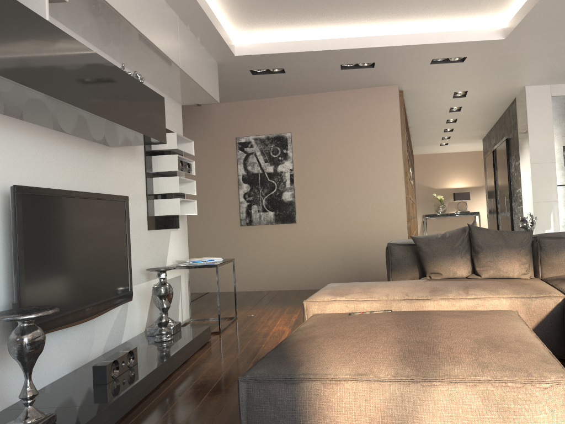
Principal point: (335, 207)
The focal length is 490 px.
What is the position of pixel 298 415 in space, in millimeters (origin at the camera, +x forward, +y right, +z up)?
(1538, -120, -660)

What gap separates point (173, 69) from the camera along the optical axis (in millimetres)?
3731

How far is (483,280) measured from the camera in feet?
10.4

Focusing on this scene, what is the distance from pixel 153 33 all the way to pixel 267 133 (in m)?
3.15

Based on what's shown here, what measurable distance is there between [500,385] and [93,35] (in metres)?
2.98

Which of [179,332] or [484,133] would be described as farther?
[484,133]

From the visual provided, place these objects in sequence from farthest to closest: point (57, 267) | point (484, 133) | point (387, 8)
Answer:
point (484, 133)
point (387, 8)
point (57, 267)

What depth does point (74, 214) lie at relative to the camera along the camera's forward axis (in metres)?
2.60

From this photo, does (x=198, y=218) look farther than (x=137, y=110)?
Yes

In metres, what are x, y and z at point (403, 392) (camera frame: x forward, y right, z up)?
(1.49, 0.21, -0.57)

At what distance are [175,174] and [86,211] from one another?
5.26ft

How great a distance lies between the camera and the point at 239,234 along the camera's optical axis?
6.38 meters

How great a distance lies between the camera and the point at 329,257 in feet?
20.2

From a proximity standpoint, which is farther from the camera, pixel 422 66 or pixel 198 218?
pixel 198 218

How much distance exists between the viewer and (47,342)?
252 cm

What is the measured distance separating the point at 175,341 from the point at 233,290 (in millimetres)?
3105

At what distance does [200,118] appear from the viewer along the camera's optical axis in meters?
6.51

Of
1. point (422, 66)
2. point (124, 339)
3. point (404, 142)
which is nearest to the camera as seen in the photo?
point (124, 339)

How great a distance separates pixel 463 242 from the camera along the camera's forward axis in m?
3.41

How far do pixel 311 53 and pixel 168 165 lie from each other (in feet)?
5.84

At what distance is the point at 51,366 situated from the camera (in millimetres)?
2538

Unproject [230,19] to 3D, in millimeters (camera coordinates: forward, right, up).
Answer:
(4286, -930, 1655)

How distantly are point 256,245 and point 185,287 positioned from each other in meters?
1.76
